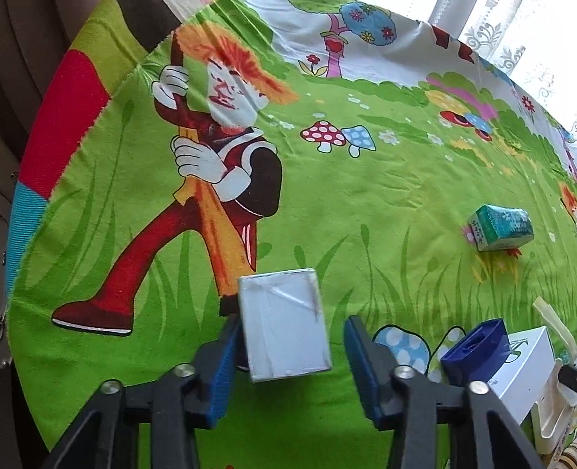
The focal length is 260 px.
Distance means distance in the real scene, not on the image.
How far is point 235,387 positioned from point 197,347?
2.9 cm

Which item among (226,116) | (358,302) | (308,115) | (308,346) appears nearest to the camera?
(308,346)

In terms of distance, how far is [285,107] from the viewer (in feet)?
0.71

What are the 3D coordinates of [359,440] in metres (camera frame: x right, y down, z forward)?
(0.040, 0.113, 0.109)

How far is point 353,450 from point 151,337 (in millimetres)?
124

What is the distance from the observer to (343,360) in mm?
131

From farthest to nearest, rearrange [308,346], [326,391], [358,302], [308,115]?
[308,115]
[358,302]
[326,391]
[308,346]

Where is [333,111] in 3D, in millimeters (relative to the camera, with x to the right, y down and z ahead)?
(41, -115, 225)

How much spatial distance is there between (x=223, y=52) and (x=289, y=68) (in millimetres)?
98

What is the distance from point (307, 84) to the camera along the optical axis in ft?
0.80

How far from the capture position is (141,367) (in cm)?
9.4

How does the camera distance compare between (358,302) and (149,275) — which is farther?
(358,302)

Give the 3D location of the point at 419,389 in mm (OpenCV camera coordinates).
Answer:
(40, 47, 63)

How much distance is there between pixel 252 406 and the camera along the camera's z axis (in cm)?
11.4

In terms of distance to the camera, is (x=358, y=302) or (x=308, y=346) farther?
(x=358, y=302)

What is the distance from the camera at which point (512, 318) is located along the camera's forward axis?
15.2 centimetres

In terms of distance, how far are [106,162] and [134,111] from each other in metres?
0.03

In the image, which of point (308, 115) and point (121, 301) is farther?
point (308, 115)

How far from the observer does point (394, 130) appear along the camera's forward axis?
8.94 inches

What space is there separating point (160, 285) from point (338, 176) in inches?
5.49

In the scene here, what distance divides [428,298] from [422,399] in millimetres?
108

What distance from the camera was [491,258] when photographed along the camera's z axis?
6.85 inches

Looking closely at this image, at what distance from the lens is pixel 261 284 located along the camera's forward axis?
4.18 inches
